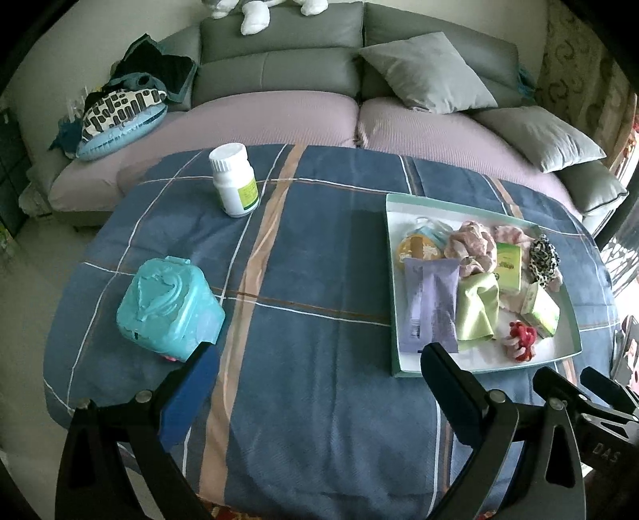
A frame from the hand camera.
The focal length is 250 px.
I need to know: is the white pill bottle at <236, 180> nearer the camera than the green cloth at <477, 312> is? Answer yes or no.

no

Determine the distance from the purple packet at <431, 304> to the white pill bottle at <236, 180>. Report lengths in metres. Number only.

0.276

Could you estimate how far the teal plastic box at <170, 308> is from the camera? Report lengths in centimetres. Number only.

16.7

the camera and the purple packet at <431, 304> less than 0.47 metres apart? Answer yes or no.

yes

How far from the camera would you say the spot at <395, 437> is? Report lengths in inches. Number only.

6.9

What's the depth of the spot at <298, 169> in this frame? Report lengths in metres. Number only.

0.390

